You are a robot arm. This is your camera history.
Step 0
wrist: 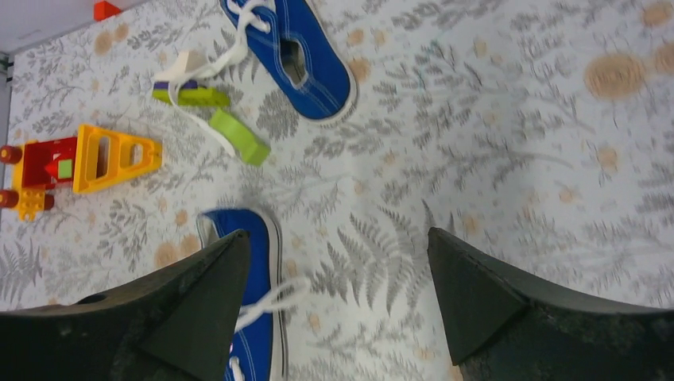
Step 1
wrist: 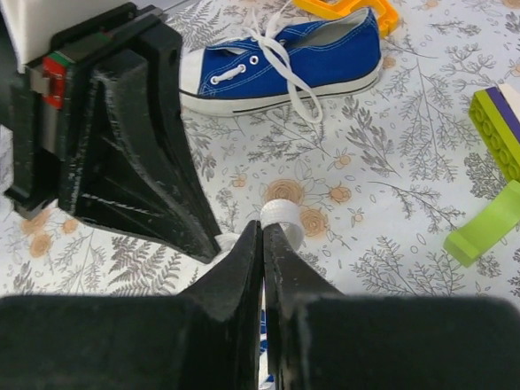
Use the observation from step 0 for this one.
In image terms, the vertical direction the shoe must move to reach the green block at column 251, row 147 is down.
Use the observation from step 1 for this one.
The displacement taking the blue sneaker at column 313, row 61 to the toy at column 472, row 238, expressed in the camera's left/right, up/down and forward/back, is 11.4 centimetres to the right, 17.3 centimetres down and 10.4 centimetres back.
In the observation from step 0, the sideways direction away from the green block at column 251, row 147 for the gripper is right.
